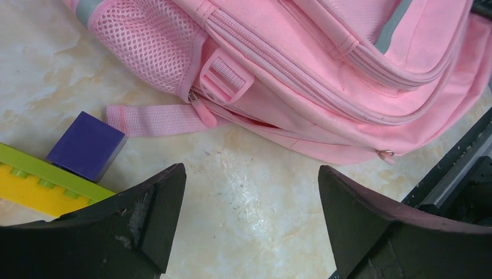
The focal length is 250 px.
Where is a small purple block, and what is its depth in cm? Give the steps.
Pixel: (87, 147)
Edge pixels: (71, 171), (104, 122)
Span in the image = sqrt((104 - 71)^2 + (171 - 122)^2) = 59 px
Real span: about 3.8 cm
Depth = focal length * real span / span in the image = 250 * 3.8 / 59 = 16.1 cm
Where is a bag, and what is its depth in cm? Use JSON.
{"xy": [347, 77], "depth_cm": 18.6}
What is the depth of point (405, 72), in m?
0.18
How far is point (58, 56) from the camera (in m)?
0.20
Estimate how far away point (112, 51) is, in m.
0.18
